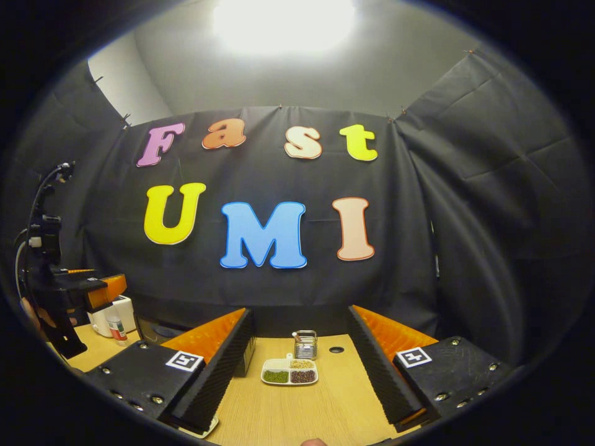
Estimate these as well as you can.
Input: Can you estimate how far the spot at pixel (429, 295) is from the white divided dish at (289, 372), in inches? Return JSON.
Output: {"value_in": 28.0}
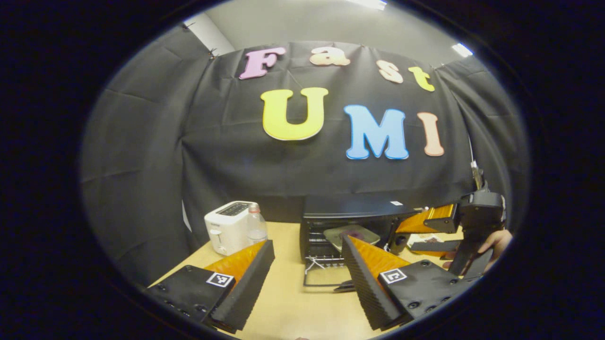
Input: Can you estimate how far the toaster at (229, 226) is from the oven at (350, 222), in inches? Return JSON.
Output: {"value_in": 13.4}
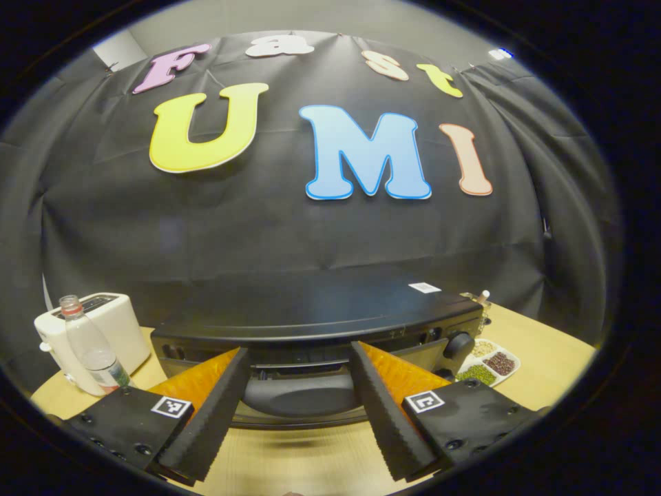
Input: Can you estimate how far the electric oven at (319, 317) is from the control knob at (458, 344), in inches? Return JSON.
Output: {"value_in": 6.2}
